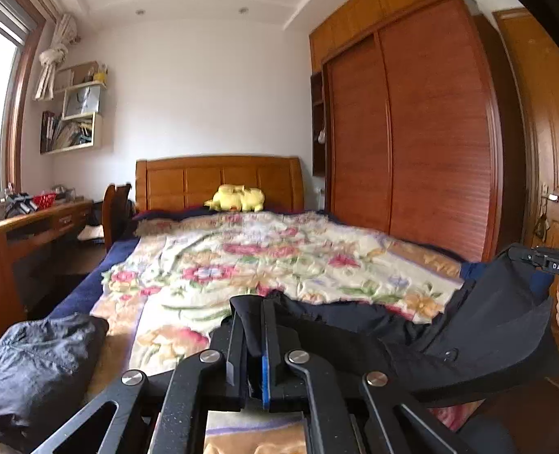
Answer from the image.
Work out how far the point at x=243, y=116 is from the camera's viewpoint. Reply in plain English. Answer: I'd estimate 203.9 centimeters.
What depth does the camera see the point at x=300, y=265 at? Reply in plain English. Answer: 92.7 centimeters, roughly.
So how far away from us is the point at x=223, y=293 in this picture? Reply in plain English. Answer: Roughly 68.8 centimeters.
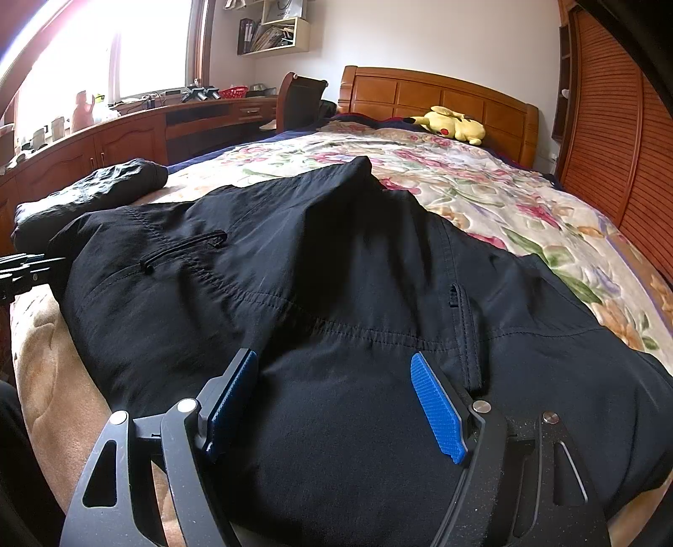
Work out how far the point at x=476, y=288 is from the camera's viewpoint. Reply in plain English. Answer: I'd estimate 18.1 centimeters.
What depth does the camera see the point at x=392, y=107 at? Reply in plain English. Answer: 140.1 centimeters, roughly.
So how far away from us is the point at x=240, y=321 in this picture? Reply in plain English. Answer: Roughly 15.1 centimeters.
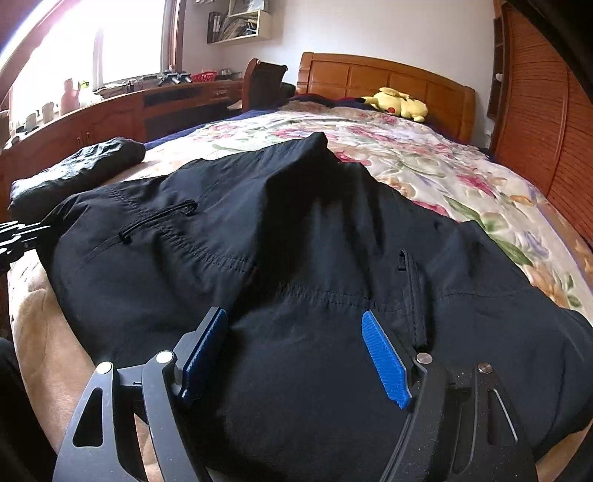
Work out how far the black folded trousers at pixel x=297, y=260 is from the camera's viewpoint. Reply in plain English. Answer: I'd estimate 17.0 centimeters.
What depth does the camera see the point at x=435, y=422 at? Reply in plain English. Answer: 4.0 centimeters, roughly.
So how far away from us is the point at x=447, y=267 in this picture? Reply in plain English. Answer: Roughly 16.4 centimeters.
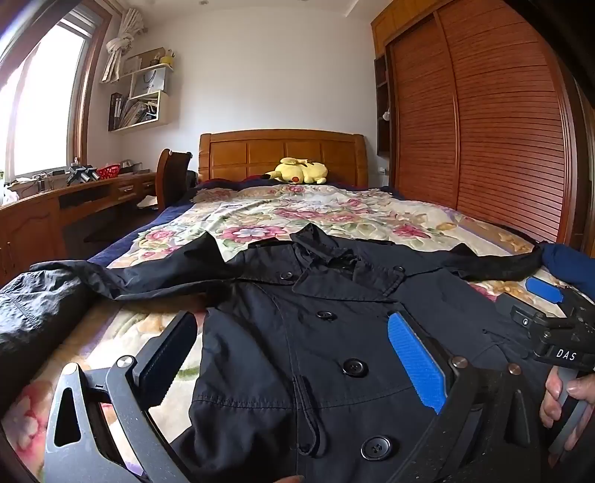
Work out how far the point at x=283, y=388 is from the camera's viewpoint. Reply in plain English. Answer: I'd estimate 17.5 centimeters.
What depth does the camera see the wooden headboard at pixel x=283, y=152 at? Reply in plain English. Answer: 172.2 centimeters, roughly.
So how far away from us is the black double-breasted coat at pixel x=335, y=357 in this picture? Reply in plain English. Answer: Roughly 21.9 centimeters.
